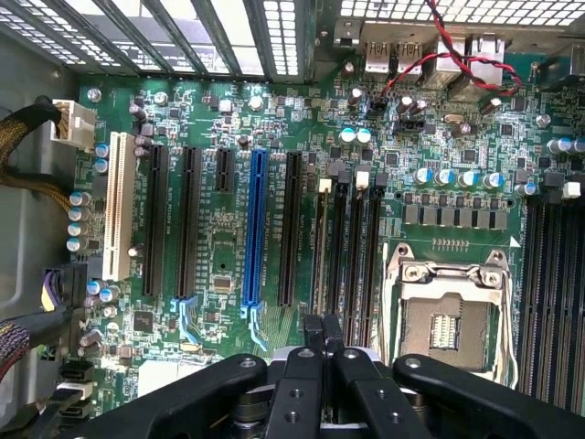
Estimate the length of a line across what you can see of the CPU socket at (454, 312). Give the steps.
Physical span ≈ 6.2 cm
Endpoints: (396, 309), (504, 316)
Apparent span = √((504 - 396)² + (316 - 309)²) = 108 px
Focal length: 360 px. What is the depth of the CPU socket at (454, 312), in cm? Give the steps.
Depth = focal length · physical span / apparent span = 360 · 6.2 / 108 = 20.7 cm
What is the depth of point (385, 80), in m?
0.207
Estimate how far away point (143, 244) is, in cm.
21.7
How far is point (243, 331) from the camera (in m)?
0.217
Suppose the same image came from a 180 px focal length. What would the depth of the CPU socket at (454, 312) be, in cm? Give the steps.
Depth = focal length · physical span / apparent span = 180 · 6.2 / 108 = 10.3 cm
